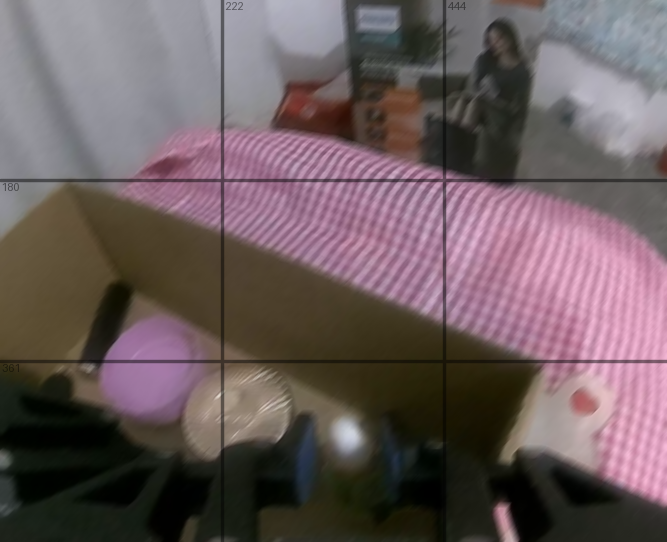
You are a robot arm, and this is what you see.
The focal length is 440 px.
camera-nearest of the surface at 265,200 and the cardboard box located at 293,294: The cardboard box located at 293,294.
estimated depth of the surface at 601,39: 42.9in.
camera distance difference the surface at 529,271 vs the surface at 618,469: 3.9in.
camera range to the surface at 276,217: 14.4in.
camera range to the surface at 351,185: 13.7in.
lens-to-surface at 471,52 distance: 32.4in.
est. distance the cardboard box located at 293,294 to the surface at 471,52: 33.6in.
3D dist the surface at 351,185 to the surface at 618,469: 11.0in.
